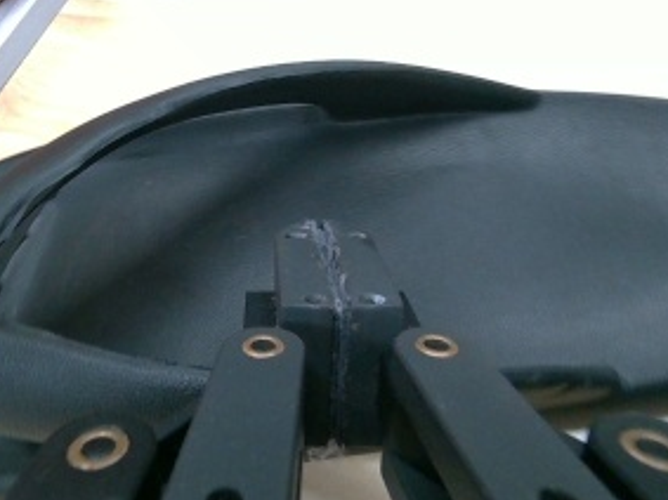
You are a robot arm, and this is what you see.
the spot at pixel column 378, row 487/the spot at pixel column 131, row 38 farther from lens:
The spot at pixel column 131, row 38
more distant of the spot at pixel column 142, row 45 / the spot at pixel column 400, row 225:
The spot at pixel column 142, row 45
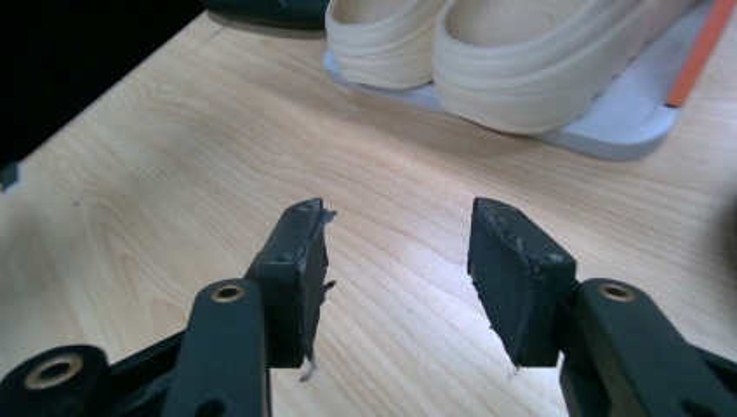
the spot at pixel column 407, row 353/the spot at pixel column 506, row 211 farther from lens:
The spot at pixel column 407, row 353
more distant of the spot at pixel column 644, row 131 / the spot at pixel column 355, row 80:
The spot at pixel column 355, row 80
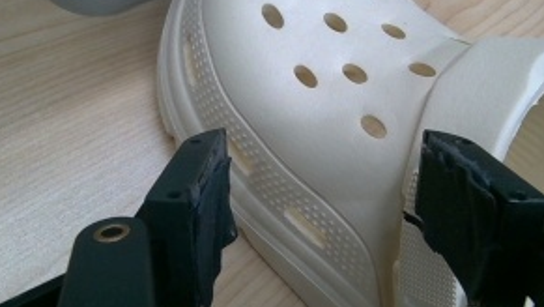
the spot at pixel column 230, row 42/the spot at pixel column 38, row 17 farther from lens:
The spot at pixel column 38, row 17
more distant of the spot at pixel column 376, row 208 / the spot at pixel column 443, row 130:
The spot at pixel column 376, row 208
